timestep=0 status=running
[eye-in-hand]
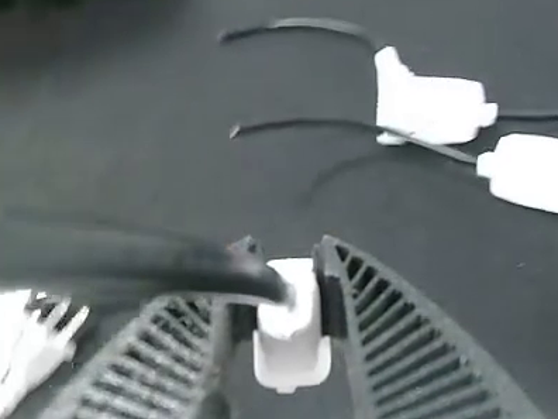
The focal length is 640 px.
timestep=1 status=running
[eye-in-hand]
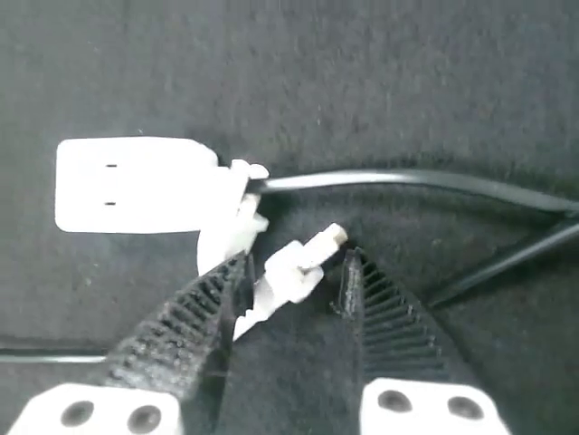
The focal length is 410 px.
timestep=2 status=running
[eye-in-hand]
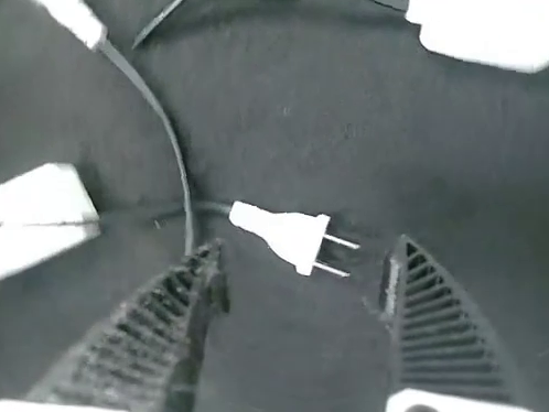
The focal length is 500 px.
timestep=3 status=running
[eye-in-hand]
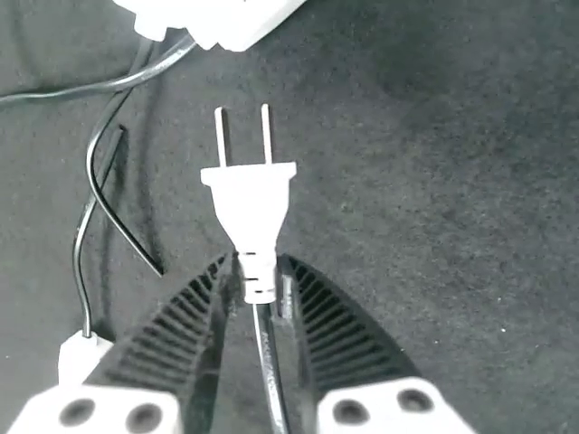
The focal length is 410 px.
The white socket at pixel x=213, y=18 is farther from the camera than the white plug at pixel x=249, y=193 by 30 millimeters.
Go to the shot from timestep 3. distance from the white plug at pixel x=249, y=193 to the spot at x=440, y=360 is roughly 134 millimeters
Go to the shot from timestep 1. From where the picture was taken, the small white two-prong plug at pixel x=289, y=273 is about 121 millimeters away.
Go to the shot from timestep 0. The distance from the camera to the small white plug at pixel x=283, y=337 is 120 millimeters.
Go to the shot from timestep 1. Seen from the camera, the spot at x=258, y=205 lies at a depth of 138 millimeters.
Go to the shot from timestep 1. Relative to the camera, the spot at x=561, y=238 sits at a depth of 116 millimeters.
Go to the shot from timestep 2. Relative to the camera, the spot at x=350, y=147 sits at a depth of 210 millimeters.
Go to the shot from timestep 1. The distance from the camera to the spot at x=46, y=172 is 163 millimeters.
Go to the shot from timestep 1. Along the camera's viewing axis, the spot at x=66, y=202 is 136 millimeters out.
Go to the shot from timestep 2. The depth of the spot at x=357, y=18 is 207 millimeters.
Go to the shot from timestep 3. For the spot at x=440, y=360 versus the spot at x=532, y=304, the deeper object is the spot at x=440, y=360.
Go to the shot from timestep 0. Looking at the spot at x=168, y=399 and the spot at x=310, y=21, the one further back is the spot at x=310, y=21.
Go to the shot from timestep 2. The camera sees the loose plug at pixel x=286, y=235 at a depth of 206 millimeters.
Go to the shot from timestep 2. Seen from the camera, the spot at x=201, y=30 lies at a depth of 209 millimeters.
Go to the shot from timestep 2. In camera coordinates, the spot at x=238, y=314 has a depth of 214 millimeters.
